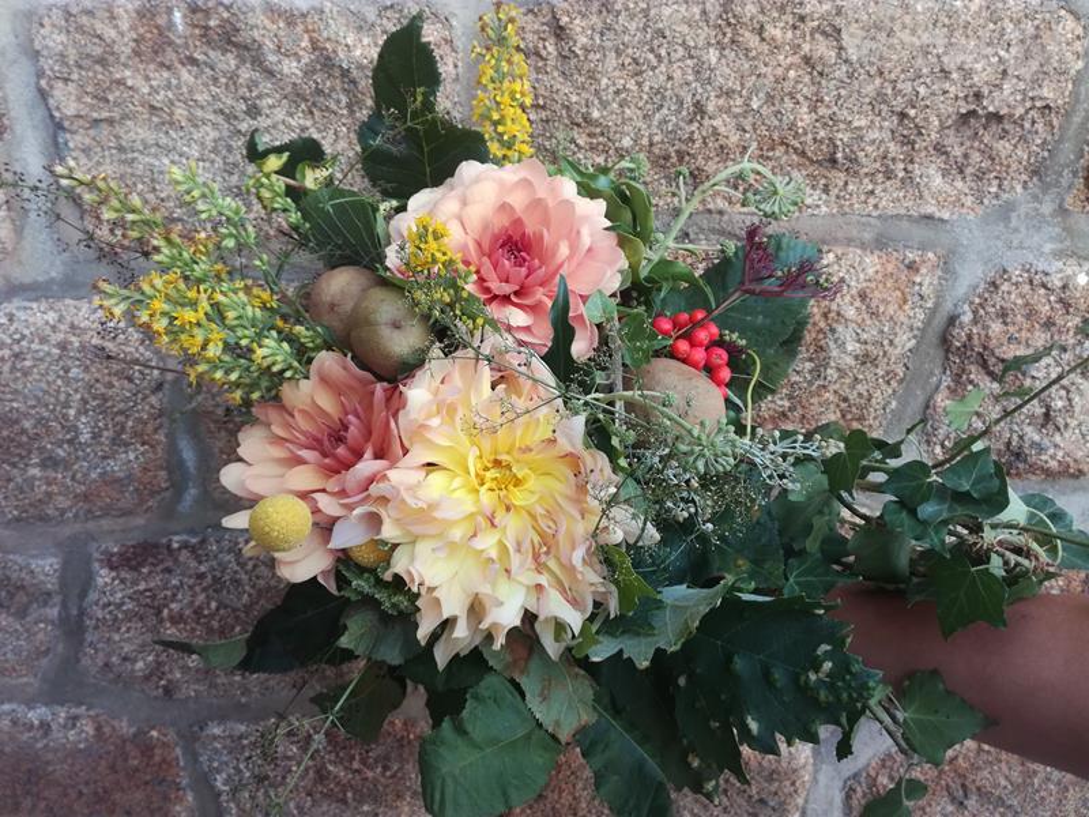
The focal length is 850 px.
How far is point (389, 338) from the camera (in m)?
0.461
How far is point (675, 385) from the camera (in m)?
0.465
